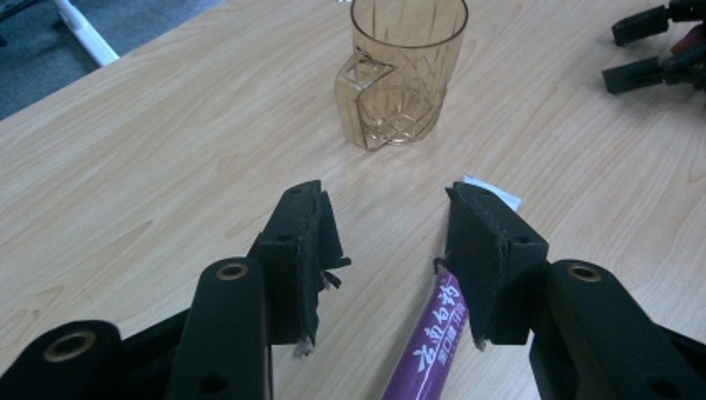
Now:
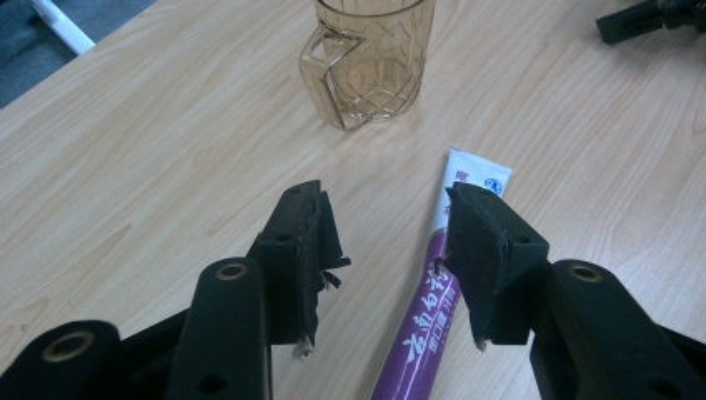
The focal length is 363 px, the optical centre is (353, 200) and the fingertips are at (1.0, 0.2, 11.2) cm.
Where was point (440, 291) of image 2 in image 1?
[451, 306]
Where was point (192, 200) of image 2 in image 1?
[213, 203]
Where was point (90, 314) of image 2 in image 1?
[104, 304]
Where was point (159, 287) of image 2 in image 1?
[175, 283]
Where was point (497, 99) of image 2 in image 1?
[508, 134]
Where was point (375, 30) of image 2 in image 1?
[401, 61]
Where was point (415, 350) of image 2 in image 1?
[425, 361]
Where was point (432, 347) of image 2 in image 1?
[441, 359]
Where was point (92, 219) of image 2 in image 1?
[114, 212]
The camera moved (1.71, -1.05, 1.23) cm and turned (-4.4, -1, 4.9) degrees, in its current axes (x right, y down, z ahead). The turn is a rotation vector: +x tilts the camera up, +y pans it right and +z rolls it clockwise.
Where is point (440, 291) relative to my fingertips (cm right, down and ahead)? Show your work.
Match in image 1: (451, 306)
Lens distortion: small
Without the rotation = (451, 306) rotated by (4.4, 1, -4.9) degrees = (463, 268)
Shift in x = 463 - 440 = 23 px
Pixels from centre = 463 - 353 = 110 px
Depth = (focal length * move right - pixels from centre * move ahead) / shift = (363 * 1.71 - 110 * 1.23) / 23 = (620.73 - 135.3) / 23 = 485.43 / 23 = 21.1 cm
Right of the camera = (x - centre x) * depth / focal length = (440 - 353) * 21.1 / 363 = 5.1 cm
Down from the camera = (y - centre y) * depth / focal length = (291 - 200) * 21.1 / 363 = 5.3 cm
Offset = (right, down, depth) - fingertips = (5.1, 5.3, 21.1) - (1.0, 0.2, 11.2) = (4.1, 5.1, 9.9) cm
Between the fingers? no
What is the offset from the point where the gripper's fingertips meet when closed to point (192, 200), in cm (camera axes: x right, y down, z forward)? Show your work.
Match in image 1: (213, 203)
Lens distortion: small
Without the rotation = (213, 203) rotated by (4.4, 1, -4.9) degrees = (220, 187)
Shift in x = 220 - 192 = 28 px
Pixels from centre = 220 - 353 = -133 px
Depth = (focal length * move right - pixels from centre * move ahead) / shift = (363 * 1.71 - (-133) * 1.23) / 28 = (620.73 - (-163.59)) / 28 = 784.32 / 28 = 28.0 cm
Right of the camera = (x - centre x) * depth / focal length = (192 - 353) * 28.0 / 363 = -12.4 cm
Down from the camera = (y - centre y) * depth / focal length = (200 - 200) * 28.0 / 363 = 0.0 cm
Offset = (right, down, depth) - fingertips = (-12.4, 0.0, 28.0) - (1.0, 0.2, 11.2) = (-13.4, -0.2, 16.8) cm
Between the fingers? no
